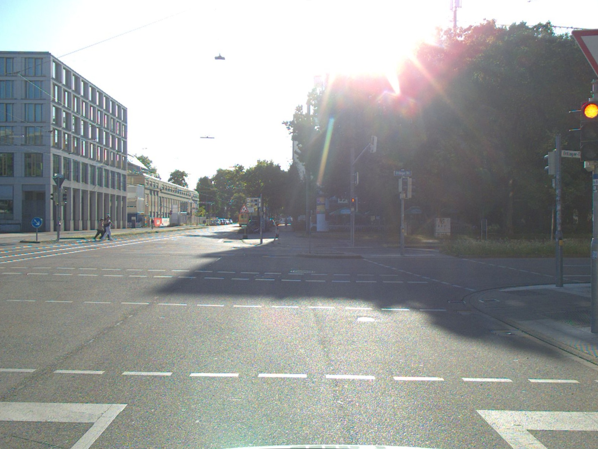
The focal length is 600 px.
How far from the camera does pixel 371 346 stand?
303 inches

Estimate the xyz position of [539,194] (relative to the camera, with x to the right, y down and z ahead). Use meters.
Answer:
(16.55, -2.00, 41.28)

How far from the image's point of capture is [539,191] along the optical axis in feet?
136

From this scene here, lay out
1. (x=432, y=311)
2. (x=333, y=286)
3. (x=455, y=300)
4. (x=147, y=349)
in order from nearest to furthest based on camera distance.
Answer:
(x=147, y=349), (x=432, y=311), (x=455, y=300), (x=333, y=286)

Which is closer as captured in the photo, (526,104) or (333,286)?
(333,286)

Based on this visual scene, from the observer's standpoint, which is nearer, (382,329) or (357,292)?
(382,329)

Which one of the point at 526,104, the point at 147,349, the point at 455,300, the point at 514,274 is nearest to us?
the point at 147,349

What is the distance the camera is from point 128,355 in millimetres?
7071

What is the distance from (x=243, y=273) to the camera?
17.8 metres

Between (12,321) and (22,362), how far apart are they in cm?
275

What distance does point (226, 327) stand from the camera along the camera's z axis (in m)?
9.02

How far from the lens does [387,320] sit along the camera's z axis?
996cm

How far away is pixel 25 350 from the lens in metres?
7.11

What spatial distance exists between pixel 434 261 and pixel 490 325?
13266mm

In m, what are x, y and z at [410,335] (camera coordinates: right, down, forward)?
(1.61, 1.52, 8.65)

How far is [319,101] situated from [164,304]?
4581 centimetres

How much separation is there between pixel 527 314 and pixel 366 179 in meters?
36.8

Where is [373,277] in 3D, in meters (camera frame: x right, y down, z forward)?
(2.15, 1.44, 17.25)

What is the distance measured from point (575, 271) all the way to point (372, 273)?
639cm

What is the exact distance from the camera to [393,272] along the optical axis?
62.0 ft

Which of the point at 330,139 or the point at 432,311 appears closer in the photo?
the point at 432,311

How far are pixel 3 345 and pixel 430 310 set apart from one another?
23.1 feet

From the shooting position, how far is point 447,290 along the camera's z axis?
14.5 meters
